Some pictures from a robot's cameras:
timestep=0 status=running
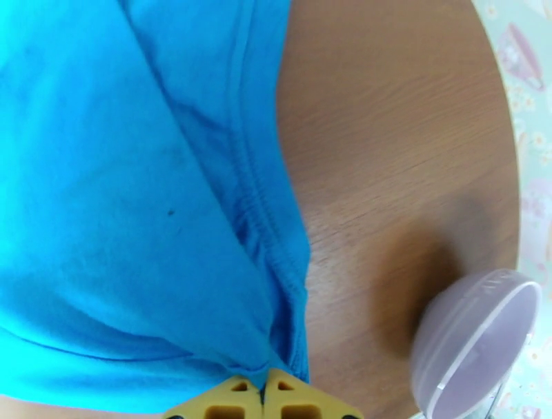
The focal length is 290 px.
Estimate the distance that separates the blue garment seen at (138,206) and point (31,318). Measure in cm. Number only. 9.5
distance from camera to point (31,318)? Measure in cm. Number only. 10.9
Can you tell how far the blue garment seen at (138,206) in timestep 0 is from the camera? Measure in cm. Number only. 11.2
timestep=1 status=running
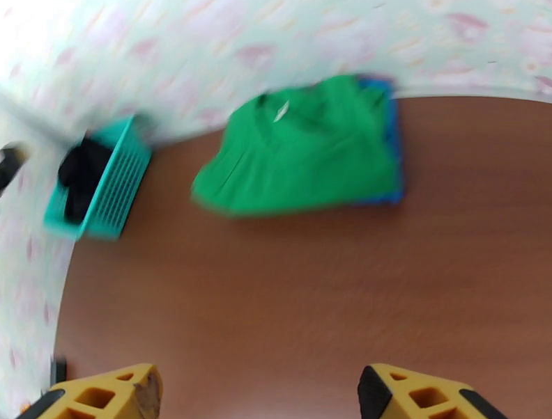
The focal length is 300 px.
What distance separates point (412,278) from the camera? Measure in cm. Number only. 27.4
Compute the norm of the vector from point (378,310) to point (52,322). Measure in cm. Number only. 80.6
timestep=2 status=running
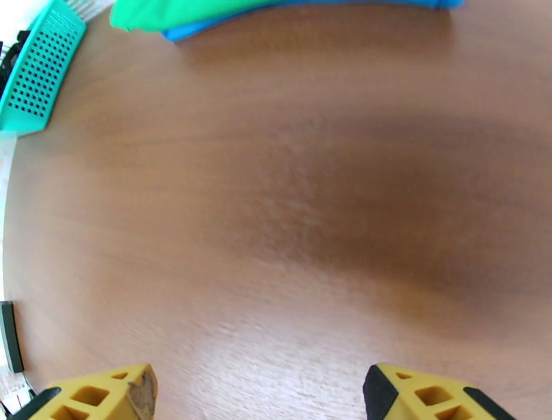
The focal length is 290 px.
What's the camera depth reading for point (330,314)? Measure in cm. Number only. 14.7
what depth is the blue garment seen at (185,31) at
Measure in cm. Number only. 19.1
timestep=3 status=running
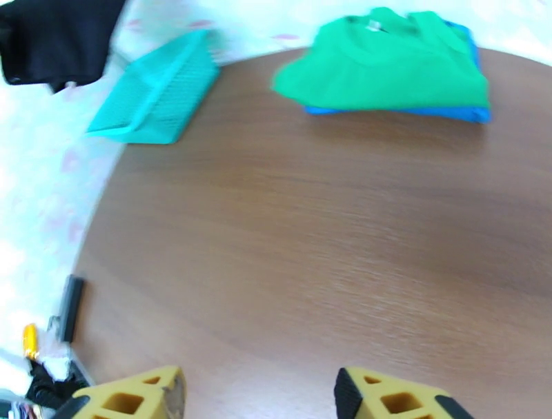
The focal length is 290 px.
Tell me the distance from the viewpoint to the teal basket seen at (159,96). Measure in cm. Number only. 42.0
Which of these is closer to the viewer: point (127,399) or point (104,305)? point (127,399)
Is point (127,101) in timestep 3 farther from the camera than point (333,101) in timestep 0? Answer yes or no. yes
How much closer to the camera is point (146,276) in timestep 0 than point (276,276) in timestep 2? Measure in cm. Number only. 4.1
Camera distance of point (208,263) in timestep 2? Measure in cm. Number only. 17.8
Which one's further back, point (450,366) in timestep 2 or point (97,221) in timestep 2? point (97,221) in timestep 2
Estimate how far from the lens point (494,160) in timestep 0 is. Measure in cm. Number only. 15.4
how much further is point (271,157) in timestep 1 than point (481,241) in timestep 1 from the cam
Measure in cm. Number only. 8.7
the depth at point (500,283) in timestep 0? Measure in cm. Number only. 11.9
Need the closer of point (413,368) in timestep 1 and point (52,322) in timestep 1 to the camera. point (413,368) in timestep 1
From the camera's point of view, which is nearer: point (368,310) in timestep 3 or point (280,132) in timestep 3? point (368,310) in timestep 3
